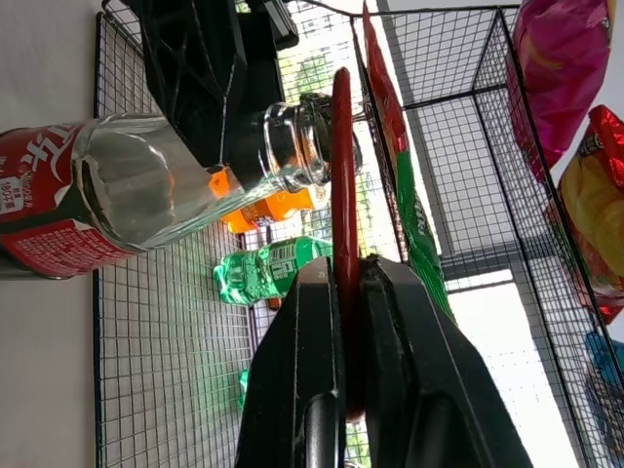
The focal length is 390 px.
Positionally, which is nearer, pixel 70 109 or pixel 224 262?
pixel 70 109

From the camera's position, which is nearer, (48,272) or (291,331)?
(291,331)

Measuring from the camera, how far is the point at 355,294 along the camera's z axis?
0.081 meters

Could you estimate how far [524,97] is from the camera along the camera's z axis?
35.4cm

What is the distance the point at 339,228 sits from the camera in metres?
0.084

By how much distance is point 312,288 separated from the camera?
0.251 feet

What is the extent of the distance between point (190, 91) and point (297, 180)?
0.154 feet

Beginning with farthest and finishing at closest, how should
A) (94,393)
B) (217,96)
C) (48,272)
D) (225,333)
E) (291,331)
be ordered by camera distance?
1. (225,333)
2. (94,393)
3. (48,272)
4. (217,96)
5. (291,331)

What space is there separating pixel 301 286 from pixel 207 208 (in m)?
0.073

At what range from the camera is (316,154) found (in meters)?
0.127

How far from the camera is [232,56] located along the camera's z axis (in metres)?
0.101

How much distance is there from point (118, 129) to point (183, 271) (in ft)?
0.783

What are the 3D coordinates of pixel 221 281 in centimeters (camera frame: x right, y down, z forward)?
(-9.5, 5.1, 42.1)

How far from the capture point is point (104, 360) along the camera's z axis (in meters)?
0.229

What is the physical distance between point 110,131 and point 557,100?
1.214 feet

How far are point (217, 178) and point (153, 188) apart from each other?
0.072 feet

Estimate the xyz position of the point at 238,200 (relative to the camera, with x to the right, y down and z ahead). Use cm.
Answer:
(-2.6, -1.3, 14.1)

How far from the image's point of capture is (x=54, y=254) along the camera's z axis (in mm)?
144

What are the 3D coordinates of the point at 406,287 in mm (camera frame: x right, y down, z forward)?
(19, 10, 75)

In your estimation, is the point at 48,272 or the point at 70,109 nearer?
the point at 48,272

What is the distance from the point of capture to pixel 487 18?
41.0 centimetres

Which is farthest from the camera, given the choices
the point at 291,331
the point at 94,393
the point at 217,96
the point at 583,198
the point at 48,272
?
the point at 583,198

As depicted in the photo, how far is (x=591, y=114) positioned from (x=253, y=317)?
1.299 ft
